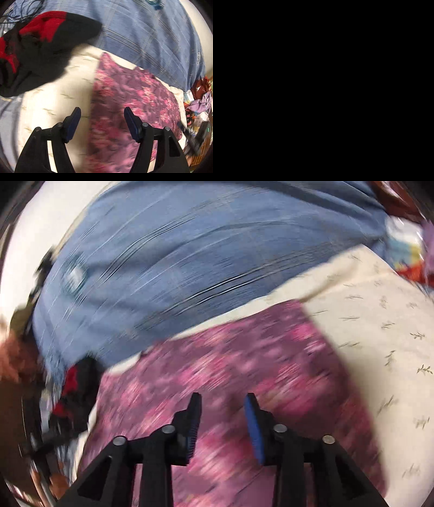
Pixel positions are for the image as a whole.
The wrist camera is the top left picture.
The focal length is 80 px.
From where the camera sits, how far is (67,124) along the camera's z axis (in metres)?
0.07

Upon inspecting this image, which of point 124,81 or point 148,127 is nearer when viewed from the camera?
point 148,127

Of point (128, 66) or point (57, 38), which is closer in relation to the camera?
point (57, 38)

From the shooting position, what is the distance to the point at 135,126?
75 millimetres

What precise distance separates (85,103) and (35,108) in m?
0.10

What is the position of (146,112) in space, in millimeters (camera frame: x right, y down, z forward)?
(110, 65, 178)

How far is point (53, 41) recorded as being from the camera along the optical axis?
11.1 centimetres

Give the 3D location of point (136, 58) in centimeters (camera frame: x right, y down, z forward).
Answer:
(9.9, -8.7, 22.1)

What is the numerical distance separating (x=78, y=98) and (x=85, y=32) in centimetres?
13.0

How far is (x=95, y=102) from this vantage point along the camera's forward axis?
0.14 meters

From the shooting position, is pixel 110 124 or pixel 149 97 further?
pixel 149 97

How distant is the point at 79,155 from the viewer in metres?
0.09

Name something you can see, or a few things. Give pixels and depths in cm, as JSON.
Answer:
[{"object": "blue checked sheet", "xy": [146, 33], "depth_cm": 16.5}, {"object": "cream patterned cloth", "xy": [55, 95], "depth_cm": 13.1}]

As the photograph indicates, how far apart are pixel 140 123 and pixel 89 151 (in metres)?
0.09

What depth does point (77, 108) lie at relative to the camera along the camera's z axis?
104 mm

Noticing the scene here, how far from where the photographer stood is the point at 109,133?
123 mm

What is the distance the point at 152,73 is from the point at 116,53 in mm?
170

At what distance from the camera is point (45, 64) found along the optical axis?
118 millimetres
